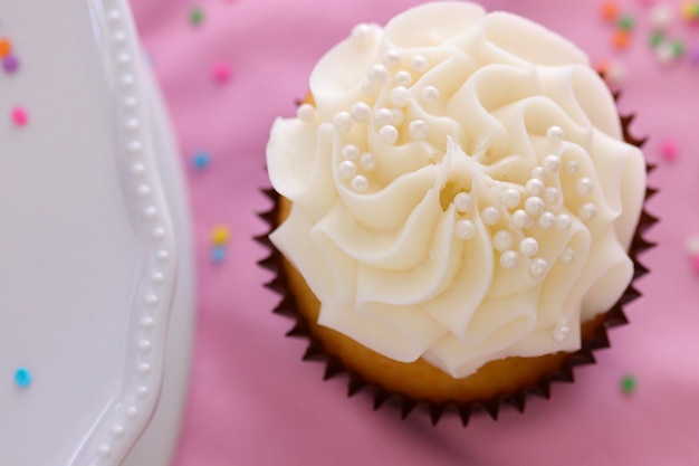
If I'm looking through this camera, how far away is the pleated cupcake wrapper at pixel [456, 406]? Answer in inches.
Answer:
About 10.0in.
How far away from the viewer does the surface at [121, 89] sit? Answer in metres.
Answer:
Roughly 0.242m.
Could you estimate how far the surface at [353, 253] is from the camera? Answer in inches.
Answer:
9.1in, roughly.
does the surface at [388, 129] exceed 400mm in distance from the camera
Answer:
no
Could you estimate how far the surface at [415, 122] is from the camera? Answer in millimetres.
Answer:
227mm.
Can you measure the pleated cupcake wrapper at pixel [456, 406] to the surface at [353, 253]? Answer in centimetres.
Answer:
About 4.0cm, straight-line.
